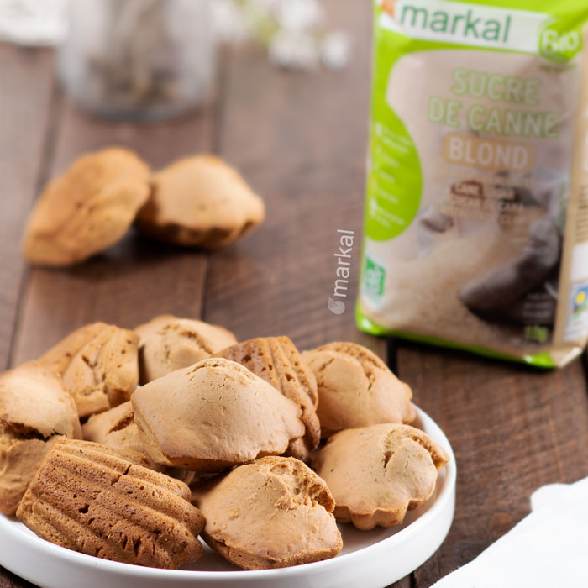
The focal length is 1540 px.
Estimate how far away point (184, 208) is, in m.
0.783
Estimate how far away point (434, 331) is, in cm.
72.2
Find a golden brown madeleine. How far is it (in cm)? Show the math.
Location: (111, 507)
Edges: (32, 482), (202, 546)
Size in pixels = sqrt((202 - 32)^2 + (546 - 482)^2) = 182 px
Physical size: about 6.5 cm
Distance = focal length * physical size / size in pixels = 1540 * 6.5 / 182 = 55.0 cm
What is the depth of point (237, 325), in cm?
73.8
